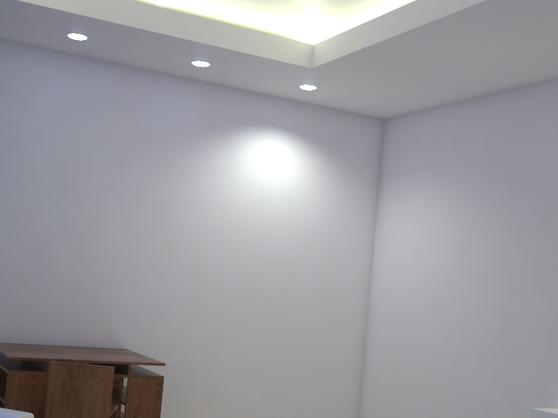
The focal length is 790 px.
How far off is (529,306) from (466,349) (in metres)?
0.59

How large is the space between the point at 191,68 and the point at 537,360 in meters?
2.83

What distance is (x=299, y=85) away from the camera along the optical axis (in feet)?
18.0

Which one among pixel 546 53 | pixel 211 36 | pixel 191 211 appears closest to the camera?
pixel 546 53

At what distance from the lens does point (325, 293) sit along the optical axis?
19.7ft

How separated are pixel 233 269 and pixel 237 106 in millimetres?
1181

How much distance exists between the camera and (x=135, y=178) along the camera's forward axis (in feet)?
17.4

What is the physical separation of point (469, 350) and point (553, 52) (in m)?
1.94

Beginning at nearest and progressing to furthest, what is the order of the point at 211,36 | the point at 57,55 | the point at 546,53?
the point at 546,53 < the point at 211,36 < the point at 57,55

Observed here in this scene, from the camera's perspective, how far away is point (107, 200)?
5.21 m

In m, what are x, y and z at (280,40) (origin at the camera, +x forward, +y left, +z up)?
(4.95, -0.01, 1.04)

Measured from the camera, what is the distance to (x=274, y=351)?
5776mm

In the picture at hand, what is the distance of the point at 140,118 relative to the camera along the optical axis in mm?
5347

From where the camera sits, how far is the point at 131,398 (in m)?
4.45

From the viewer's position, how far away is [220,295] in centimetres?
558

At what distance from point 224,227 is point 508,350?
2.07 m

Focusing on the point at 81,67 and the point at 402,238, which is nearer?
the point at 81,67

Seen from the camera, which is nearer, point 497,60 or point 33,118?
point 497,60

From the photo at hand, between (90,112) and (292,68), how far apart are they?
1.36 m

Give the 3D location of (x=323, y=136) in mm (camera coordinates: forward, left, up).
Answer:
(6060, -335, 550)

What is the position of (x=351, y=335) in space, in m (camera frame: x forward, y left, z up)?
(6.11, -0.56, -0.98)

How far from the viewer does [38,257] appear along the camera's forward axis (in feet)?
16.3

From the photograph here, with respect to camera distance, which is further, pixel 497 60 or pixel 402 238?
pixel 402 238
